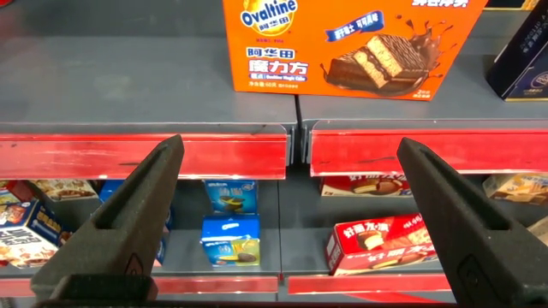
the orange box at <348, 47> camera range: 8.2 inches.
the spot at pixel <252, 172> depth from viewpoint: 9.5 inches.
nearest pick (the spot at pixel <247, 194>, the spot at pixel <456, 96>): The spot at pixel <456, 96>.
